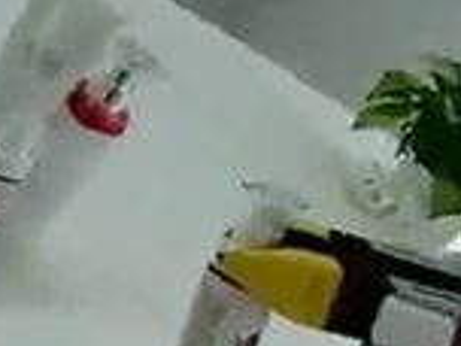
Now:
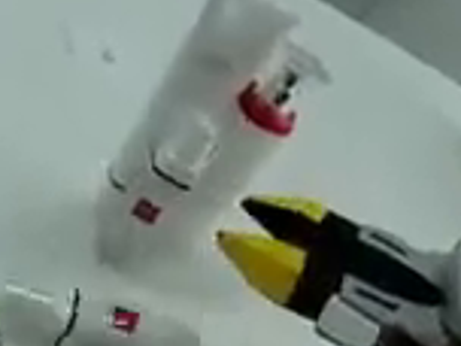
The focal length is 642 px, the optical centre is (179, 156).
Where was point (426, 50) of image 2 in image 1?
[299, 66]
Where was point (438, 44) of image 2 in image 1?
[311, 60]
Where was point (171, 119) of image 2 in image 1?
out of view
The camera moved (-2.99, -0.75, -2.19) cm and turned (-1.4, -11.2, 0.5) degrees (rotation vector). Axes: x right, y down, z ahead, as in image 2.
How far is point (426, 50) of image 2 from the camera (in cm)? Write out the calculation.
Match in image 1: (299, 66)
Lens distortion: too large to triangulate
Depth by eye ~ 299.2 cm
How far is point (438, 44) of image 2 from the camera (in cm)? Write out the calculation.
Match in image 1: (311, 60)
Lens distortion: too large to triangulate
Depth by eye ~ 294.4 cm
